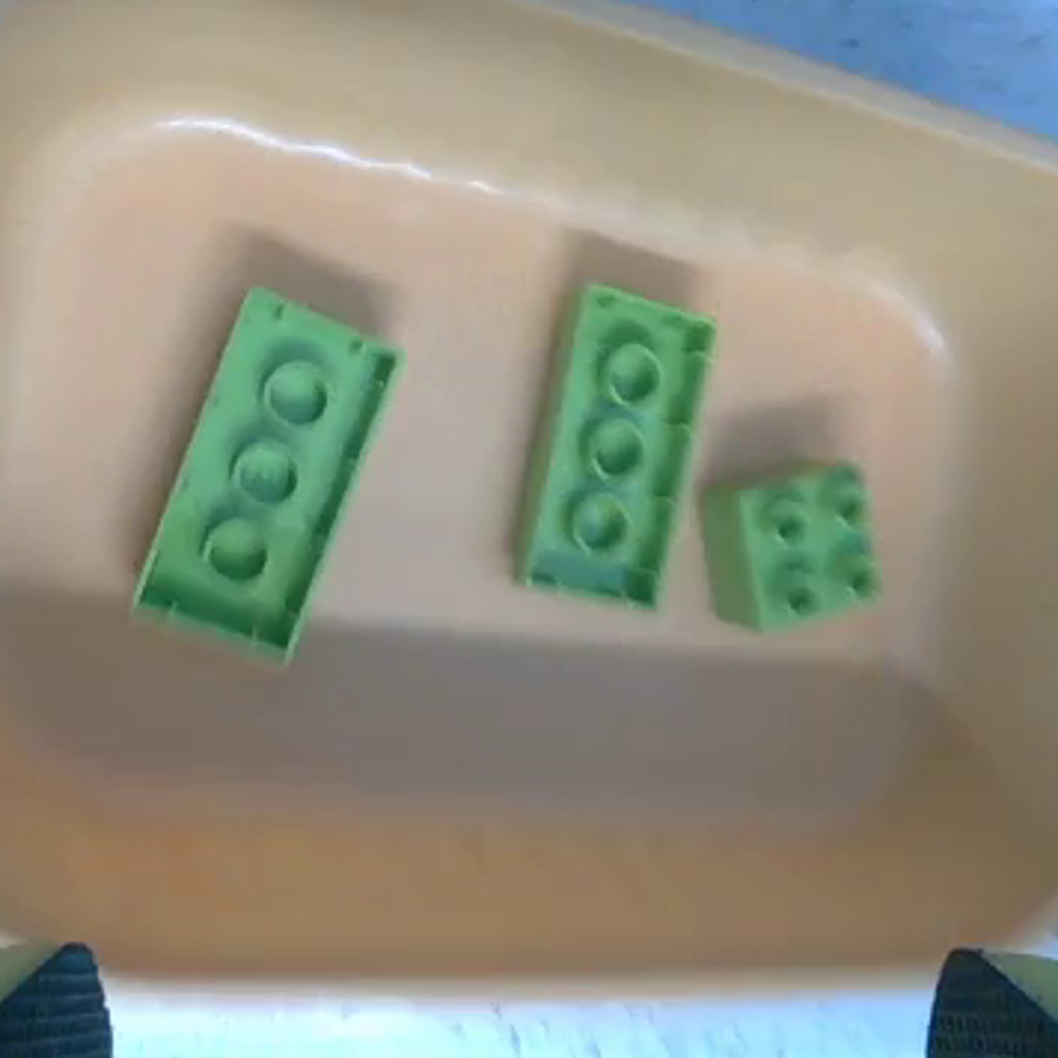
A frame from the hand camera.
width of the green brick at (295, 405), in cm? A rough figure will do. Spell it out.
three centimetres
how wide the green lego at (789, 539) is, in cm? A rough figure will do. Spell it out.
four centimetres
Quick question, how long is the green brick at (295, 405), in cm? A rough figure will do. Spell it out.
six centimetres
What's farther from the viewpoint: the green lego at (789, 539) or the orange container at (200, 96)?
the green lego
